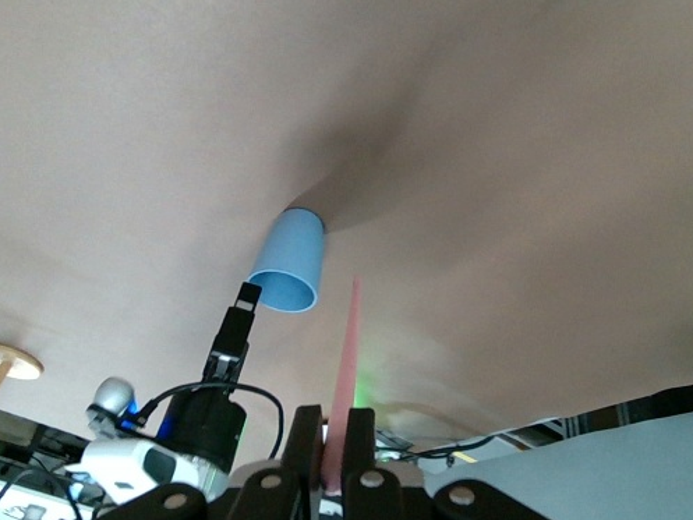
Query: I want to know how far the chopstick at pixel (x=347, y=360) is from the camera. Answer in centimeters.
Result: About 22cm
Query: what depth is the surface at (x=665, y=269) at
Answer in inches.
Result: About 24in
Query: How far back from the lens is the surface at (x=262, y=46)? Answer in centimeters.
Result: About 47cm
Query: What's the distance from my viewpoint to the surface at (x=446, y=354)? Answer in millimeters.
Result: About 848mm
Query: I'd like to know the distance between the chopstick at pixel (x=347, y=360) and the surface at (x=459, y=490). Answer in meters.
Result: About 0.11m
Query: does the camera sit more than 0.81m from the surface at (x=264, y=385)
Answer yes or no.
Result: Yes
